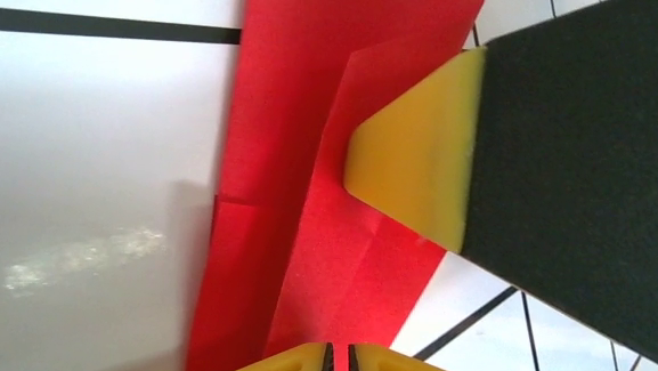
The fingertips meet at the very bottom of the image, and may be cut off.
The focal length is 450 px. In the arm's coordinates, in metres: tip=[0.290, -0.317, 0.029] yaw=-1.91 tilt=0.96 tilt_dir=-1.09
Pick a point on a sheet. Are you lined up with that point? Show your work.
Sheet: pixel (303, 94)
Spot straight below the gripper: (286, 352)
Error right in the picture ≈ 0.004 m
Error up in the picture ≈ 0.066 m
Picture right, in the arm's axes = (cos(yaw), sin(yaw)) = (cos(-1.91), sin(-1.91)) = (-0.333, -0.943)
Picture up, in the arm's axes = (-sin(yaw), cos(yaw)) = (0.943, -0.333)
Move = error right × picture right + error up × picture up = 0.004 × (-0.333, -0.943) + 0.066 × (0.943, -0.333) = (0.061, -0.026) m
Target = tip + move = (0.290, -0.317) + (0.061, -0.026) = (0.351, -0.343) m
Distance to move = √(0.061² + (-0.026)²) = 0.066 m
Lined up (within 0.02 m)? 0.066 ≥ 0.02, so no
